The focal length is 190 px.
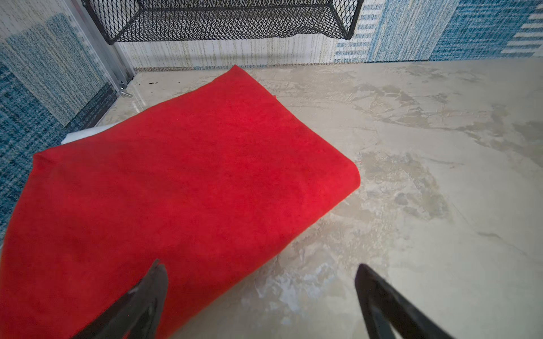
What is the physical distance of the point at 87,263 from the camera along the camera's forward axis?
4.72 inches

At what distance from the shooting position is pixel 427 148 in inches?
9.19

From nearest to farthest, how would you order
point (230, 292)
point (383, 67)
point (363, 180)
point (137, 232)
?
point (137, 232) → point (230, 292) → point (363, 180) → point (383, 67)

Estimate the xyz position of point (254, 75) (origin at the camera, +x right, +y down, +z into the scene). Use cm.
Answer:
(-1.2, -15.2, 35.2)

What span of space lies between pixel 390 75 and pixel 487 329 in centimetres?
33.8

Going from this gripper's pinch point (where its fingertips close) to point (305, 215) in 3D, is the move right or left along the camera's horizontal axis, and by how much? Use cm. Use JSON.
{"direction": "right", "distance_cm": 3.4}

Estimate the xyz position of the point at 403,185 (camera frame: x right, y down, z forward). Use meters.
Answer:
(0.152, 0.021, 0.203)

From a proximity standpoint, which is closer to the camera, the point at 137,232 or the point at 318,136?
the point at 137,232

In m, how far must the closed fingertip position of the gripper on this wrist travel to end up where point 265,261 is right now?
0.04

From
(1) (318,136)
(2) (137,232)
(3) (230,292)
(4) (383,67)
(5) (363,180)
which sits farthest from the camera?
(4) (383,67)

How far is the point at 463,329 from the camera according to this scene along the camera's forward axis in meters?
0.13

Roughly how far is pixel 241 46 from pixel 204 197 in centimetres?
33.2

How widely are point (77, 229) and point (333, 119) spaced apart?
0.29m

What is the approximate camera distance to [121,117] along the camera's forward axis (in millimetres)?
288

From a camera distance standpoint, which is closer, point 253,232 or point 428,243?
point 253,232

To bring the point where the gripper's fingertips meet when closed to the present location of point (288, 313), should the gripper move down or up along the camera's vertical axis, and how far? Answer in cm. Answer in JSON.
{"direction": "down", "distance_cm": 5.3}

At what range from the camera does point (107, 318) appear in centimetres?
6.1

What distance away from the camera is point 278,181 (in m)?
0.15

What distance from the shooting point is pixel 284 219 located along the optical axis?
0.449ft

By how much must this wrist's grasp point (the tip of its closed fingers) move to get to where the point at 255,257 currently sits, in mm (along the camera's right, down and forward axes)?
(-3, 8, 33)

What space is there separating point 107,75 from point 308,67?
0.40 metres

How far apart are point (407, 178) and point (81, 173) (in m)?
0.32

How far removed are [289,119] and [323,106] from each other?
124 millimetres

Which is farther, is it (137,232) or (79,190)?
(79,190)

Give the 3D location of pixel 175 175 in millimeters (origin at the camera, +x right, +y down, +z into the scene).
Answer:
(-71, 9, 159)

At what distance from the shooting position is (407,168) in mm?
216

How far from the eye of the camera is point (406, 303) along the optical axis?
0.07 meters
